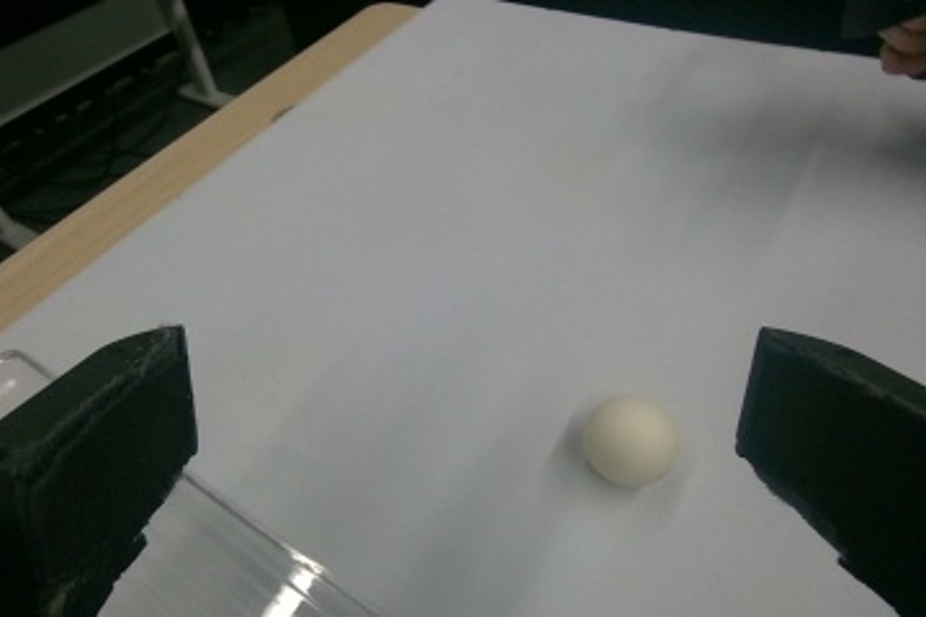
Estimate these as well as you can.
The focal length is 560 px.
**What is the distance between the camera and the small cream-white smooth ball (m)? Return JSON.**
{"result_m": 0.240}

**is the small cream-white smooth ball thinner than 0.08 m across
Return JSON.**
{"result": true}

